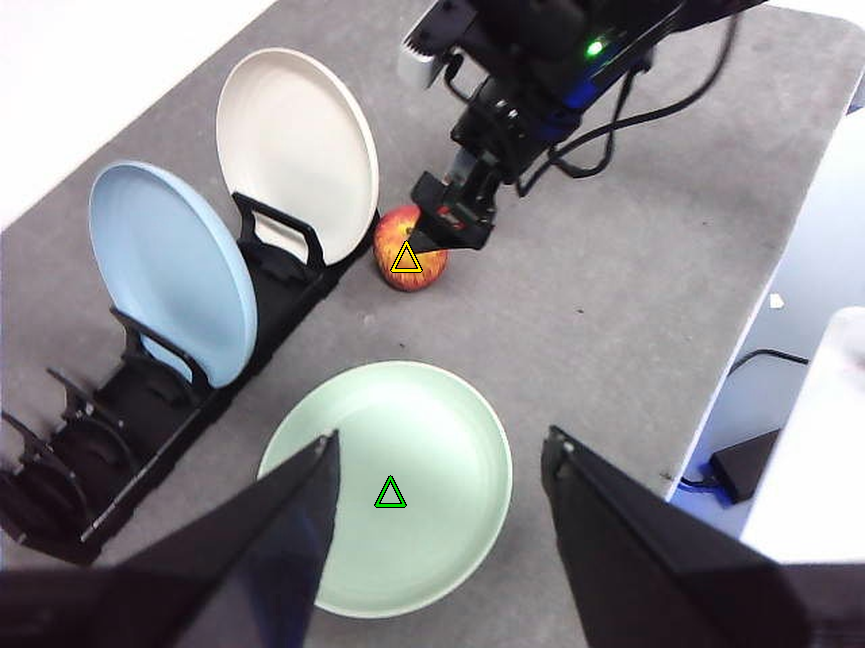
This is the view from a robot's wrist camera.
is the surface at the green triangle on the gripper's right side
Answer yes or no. No.
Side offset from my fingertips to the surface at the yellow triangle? 1.3 in left.
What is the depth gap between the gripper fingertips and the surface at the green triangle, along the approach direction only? Approx. 11.7 in.
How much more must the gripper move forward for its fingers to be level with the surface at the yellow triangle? Approx. 16.5 in.
